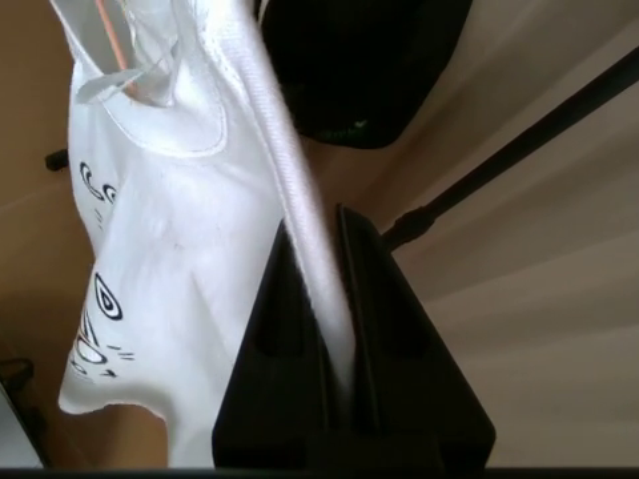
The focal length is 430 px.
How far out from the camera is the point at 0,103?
109.3 centimetres

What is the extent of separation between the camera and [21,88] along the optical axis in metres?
1.124

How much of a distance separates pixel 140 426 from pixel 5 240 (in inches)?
22.18

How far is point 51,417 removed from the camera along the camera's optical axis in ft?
3.077

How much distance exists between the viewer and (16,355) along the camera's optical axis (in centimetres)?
94.5

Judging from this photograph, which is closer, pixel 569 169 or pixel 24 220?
pixel 569 169

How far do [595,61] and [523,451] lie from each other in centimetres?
119.4

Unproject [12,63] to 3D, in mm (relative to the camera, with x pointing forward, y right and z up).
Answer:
(1136, -857, 492)

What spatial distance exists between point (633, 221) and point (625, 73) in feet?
1.546

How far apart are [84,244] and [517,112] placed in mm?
1014

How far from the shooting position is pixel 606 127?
1.963 feet

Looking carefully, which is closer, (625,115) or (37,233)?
(625,115)

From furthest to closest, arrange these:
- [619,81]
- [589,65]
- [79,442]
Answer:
[79,442] > [589,65] > [619,81]

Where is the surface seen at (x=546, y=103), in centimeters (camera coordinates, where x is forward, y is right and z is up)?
(63.4, 32.2, 19.5)

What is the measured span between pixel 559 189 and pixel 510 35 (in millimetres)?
255

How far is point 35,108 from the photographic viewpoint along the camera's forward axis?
1.122m

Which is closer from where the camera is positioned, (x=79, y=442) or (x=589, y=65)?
(x=589, y=65)

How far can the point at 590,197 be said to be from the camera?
687 mm

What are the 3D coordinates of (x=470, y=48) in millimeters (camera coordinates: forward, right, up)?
(654, 222, 285)

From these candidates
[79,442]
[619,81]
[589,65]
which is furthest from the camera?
[79,442]

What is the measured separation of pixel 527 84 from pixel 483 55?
7.6 centimetres

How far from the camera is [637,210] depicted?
2.157 ft

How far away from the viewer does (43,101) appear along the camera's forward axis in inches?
44.69
